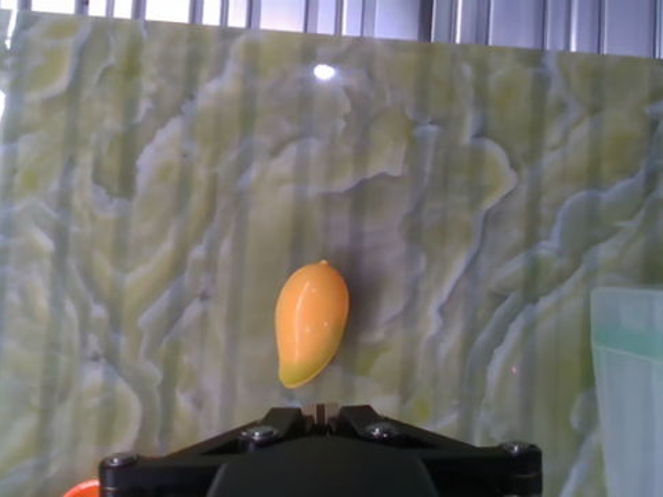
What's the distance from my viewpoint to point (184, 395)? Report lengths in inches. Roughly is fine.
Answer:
Depth: 17 inches.
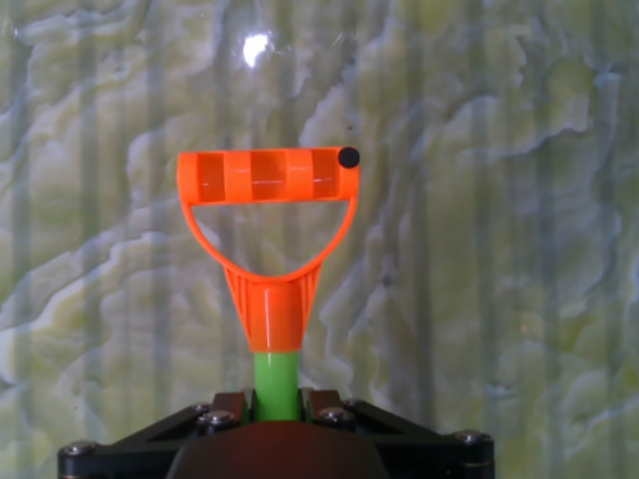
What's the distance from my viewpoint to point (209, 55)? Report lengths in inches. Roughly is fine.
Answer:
Depth: 14 inches.
